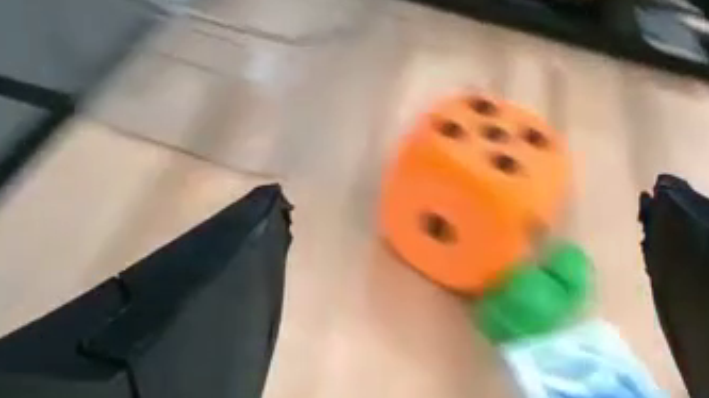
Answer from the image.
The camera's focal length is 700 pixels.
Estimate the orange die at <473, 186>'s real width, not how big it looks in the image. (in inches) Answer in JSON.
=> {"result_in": 3.2}
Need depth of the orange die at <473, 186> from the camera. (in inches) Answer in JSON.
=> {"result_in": 13.5}
